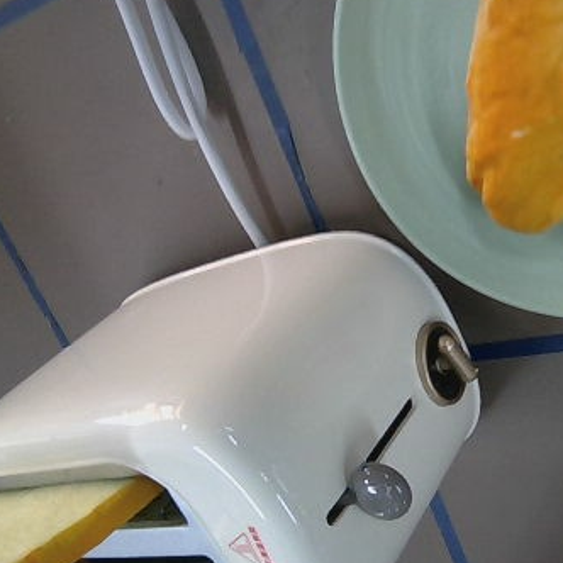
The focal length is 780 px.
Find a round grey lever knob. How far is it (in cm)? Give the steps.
Location: (379, 487)
Opposite edges: (349, 480), (410, 501)
Size in the image = √((410 - 349)² + (501 - 480)²) = 65 px
Actual size ≈ 2.4 cm
Depth = focal length · actual size / size in the image = 780 · 2.4 / 65 = 28.8 cm
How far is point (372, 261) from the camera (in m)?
0.362
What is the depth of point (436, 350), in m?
0.359
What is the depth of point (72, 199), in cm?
47.4
